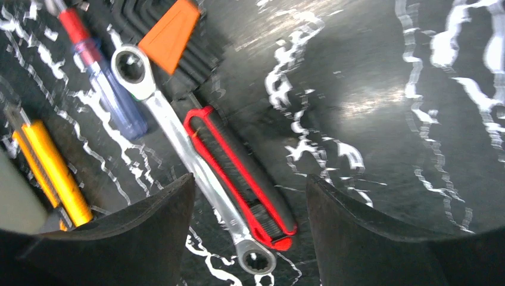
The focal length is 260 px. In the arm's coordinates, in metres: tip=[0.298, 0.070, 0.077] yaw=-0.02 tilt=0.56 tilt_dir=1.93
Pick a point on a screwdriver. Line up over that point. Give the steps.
Screwdriver: pixel (116, 100)
Spot straight below the gripper: (260, 140)
Error right in the image ≈ -0.114 m
Error up in the image ≈ 0.031 m
Image right, in the arm's axes = (cos(yaw), sin(yaw)) = (cos(-0.02), sin(-0.02)) = (1.000, -0.020)
Image up, in the arm's axes = (-sin(yaw), cos(yaw)) = (0.020, 1.000)
Move = error right * image right + error up * image up = -0.114 * (1.000, -0.020) + 0.031 * (0.020, 1.000) = (-0.113, 0.033) m
New position = tip + move = (0.298, 0.070) + (-0.113, 0.033) = (0.185, 0.103) m
Length of the move = sqrt((-0.113)^2 + 0.033^2) = 0.118 m
Lined up before moving (within 0.02 m)? 0.118 >= 0.02, so no
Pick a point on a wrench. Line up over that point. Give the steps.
Wrench: pixel (256, 258)
Spot straight below the gripper: (260, 140)
Error right in the image ≈ -0.002 m
Error up in the image ≈ -0.118 m
Image right, in the arm's axes = (cos(yaw), sin(yaw)) = (cos(-0.02), sin(-0.02)) = (1.000, -0.020)
Image up, in the arm's axes = (-sin(yaw), cos(yaw)) = (0.020, 1.000)
Move = error right * image right + error up * image up = -0.002 * (1.000, -0.020) + (-0.118) * (0.020, 1.000) = (-0.004, -0.118) m
New position = tip + move = (0.298, 0.070) + (-0.004, -0.118) = (0.294, -0.048) m
Length of the move = sqrt((-0.004)^2 + (-0.118)^2) = 0.118 m
Lined up before moving (within 0.02 m)? 0.118 >= 0.02, so no
